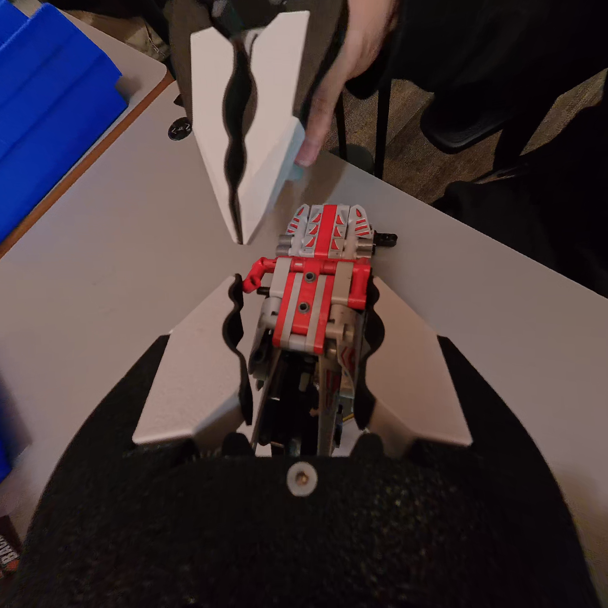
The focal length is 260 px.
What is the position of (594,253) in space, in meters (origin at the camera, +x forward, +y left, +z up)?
(0.216, -0.246, 0.043)

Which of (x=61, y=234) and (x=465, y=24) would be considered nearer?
(x=465, y=24)

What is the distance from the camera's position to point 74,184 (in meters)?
0.33

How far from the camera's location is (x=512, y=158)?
0.43 m

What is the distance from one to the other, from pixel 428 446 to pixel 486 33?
0.30 metres

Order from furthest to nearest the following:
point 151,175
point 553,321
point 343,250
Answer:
1. point 151,175
2. point 553,321
3. point 343,250

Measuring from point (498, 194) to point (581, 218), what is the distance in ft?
0.30

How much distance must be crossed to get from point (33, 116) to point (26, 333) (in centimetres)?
24.2

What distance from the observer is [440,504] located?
0.05m

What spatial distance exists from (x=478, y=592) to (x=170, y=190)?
351 millimetres

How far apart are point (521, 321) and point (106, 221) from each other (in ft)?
1.36

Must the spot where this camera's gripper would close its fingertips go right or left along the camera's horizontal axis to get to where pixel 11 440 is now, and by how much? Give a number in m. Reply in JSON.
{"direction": "left", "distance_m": 0.283}

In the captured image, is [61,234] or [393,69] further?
[61,234]

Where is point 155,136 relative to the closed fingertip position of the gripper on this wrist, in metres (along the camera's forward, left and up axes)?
(0.166, 0.186, 0.195)

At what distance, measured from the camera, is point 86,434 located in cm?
6.1

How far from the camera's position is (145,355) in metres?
0.08

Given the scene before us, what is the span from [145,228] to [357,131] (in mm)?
1190

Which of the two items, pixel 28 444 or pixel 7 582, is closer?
pixel 7 582

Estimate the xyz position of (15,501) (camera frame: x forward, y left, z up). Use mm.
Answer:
(228, 258, -177)

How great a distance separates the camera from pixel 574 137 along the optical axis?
260 mm

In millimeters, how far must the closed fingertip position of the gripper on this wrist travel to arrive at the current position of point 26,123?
385

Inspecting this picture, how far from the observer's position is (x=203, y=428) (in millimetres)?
63

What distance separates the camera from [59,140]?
1.031 ft

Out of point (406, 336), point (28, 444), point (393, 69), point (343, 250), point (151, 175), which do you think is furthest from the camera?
point (151, 175)

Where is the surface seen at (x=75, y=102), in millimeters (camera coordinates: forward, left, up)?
(305, 273, 240)

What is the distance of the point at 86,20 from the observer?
2.022 ft

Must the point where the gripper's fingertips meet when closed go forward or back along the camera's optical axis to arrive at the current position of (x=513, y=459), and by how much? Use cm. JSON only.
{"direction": "back", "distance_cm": 9.6}
